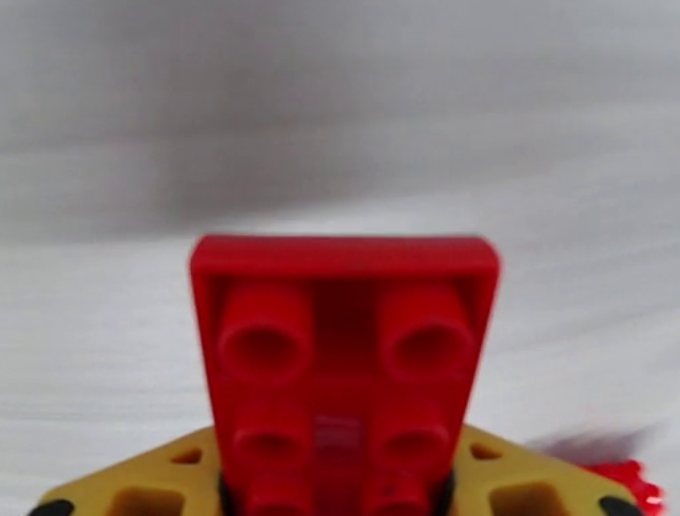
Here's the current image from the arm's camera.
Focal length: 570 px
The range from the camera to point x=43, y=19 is 96 millimeters.
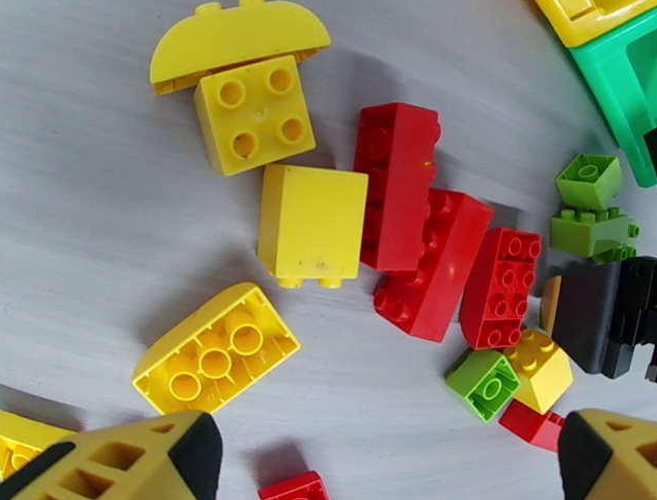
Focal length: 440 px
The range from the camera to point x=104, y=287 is 156 millimeters.
